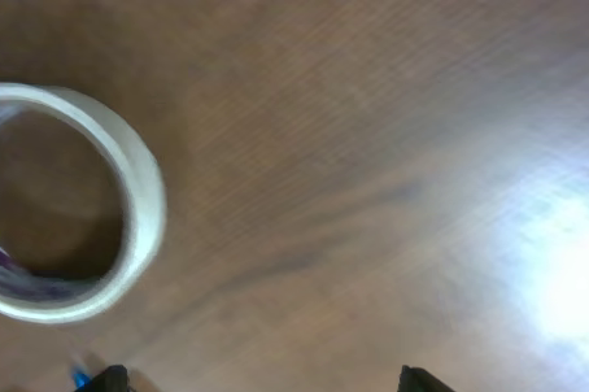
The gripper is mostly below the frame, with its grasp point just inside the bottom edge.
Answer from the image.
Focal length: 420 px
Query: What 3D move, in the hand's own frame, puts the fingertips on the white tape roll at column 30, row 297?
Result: 9.9 cm left; 2.6 cm down; 7.5 cm forward
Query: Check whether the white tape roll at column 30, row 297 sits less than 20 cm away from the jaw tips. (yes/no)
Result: yes
